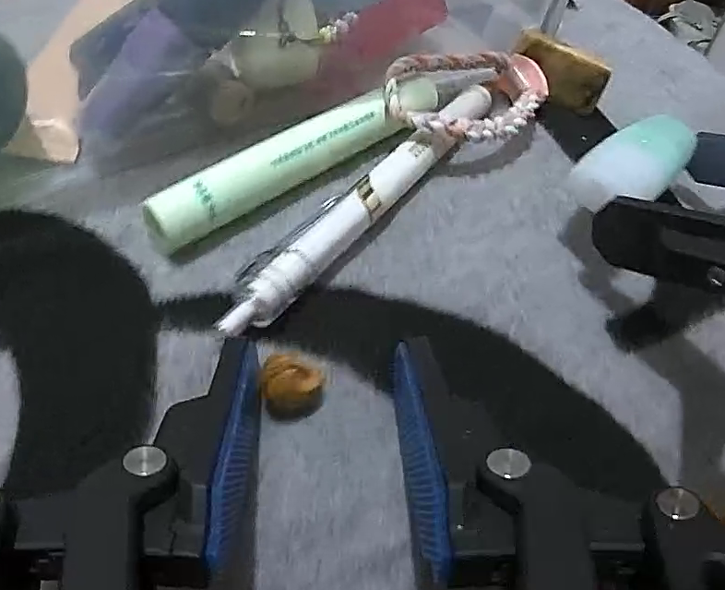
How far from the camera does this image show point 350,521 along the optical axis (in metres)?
0.109

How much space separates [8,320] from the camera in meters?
0.123

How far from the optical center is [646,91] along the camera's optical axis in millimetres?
230

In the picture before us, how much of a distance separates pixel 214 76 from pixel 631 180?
12.0 cm

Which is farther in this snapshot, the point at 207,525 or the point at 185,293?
the point at 185,293

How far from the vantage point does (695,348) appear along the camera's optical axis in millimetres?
144

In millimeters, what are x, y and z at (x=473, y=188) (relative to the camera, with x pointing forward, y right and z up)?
(172, 35, 32)

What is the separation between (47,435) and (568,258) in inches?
5.70

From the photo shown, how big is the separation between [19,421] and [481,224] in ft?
0.438

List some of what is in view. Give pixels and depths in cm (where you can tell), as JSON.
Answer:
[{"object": "small brown nut", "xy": [291, 385], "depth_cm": 12.0}, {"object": "braided cord", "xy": [478, 118]}, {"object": "white pen", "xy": [356, 216], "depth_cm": 14.6}, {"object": "wooden block", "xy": [568, 74], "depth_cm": 20.0}, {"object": "pale green tube", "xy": [275, 169], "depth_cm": 15.0}]

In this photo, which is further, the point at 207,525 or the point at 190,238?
the point at 190,238

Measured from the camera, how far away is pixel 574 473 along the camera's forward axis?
0.393 feet

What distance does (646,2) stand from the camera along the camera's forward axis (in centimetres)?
125.3

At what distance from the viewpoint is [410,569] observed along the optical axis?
4.11 inches

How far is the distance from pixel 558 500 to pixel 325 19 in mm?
138

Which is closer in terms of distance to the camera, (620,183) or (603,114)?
(620,183)

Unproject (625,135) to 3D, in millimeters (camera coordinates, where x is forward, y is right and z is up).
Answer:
(154, 81, 46)

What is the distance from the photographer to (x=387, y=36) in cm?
16.7
